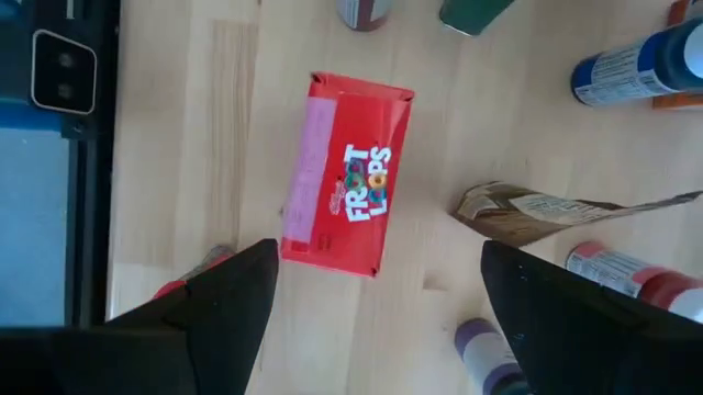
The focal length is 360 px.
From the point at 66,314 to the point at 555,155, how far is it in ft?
1.252

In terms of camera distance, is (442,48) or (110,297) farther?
(110,297)

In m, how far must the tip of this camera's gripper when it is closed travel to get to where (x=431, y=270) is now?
0.171

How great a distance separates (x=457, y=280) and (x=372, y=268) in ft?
0.495

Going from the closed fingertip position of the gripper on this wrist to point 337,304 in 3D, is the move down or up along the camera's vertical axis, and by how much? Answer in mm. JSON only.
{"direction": "down", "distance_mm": 64}

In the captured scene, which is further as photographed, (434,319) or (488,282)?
(434,319)

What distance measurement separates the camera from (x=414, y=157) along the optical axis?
25.8cm

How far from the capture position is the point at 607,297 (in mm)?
69

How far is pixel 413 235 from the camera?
0.265 meters

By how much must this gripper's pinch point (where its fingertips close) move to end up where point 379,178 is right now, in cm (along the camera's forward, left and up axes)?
(2.3, 0.0, 2.5)

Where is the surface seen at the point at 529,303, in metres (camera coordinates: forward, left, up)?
(0.082, -0.042, -0.025)

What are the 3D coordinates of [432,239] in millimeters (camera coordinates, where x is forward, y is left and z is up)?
(265, -61, -33)

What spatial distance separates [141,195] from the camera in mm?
259

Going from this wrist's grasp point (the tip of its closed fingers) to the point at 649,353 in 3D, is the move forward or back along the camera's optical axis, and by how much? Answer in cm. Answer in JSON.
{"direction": "back", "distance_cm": 5.5}

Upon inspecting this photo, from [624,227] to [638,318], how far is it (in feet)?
0.842

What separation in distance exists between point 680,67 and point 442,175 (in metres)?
0.137

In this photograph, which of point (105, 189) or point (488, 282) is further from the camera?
point (105, 189)

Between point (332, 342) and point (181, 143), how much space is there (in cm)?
18.6

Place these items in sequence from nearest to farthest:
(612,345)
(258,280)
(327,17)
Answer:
(612,345)
(258,280)
(327,17)

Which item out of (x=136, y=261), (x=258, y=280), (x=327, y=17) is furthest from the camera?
(x=136, y=261)

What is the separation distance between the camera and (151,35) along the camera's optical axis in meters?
0.245

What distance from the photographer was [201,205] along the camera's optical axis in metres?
0.260

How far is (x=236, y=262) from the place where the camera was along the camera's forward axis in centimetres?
8.6

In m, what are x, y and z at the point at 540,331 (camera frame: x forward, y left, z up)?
(0.079, -0.042, -0.030)

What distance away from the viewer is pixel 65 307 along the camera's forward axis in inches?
10.46

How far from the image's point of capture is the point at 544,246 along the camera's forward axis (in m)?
0.267
